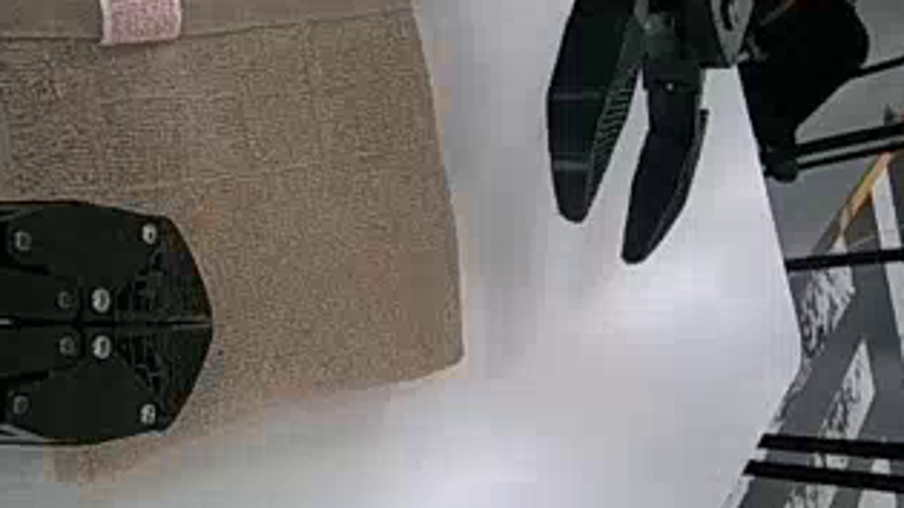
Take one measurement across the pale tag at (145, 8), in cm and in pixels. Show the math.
Real span ≈ 2.8 cm
Opposite edges: (101, 13), (178, 5)
Span in the image = √((178 - 101)² + (13 - 5)²) = 77 px
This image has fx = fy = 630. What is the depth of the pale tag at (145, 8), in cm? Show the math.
Depth = focal length × real span / span in the image = 630 × 2.8 / 77 = 22.9 cm
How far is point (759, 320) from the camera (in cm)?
67.5
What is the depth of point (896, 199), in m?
4.828
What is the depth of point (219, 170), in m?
0.252
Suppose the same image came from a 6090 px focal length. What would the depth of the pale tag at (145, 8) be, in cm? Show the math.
Depth = focal length × real span / span in the image = 6090 × 2.8 / 77 = 221.5 cm
